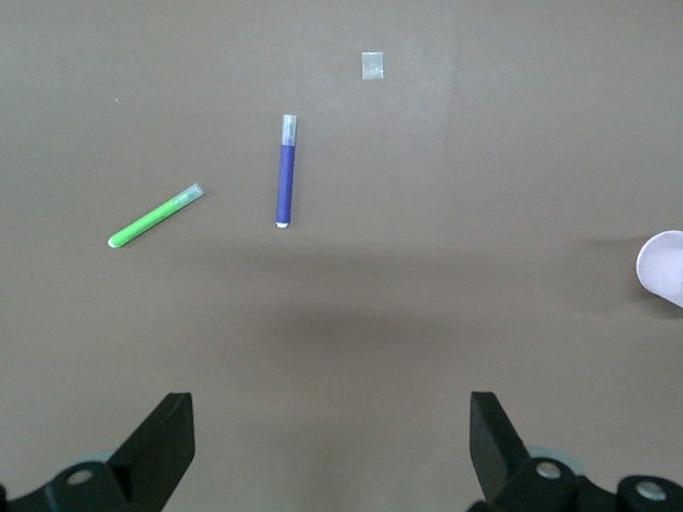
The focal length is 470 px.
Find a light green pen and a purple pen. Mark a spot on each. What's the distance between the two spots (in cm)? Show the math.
Light green pen: at (186, 196), depth ~ 56.0 cm
Purple pen: at (289, 119), depth ~ 54.7 cm
Difference in the image plane ~ 15.3 cm
Depth difference = 56.0 - 54.7 = 1.3 cm
Total distance = sqrt(difference in the image plane**2 + depth difference**2) = sqrt(15.3**2 + 1.3**2) = 15.4 cm
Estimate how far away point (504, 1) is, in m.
0.523
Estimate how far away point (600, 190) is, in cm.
55.3
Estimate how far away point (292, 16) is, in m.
0.531
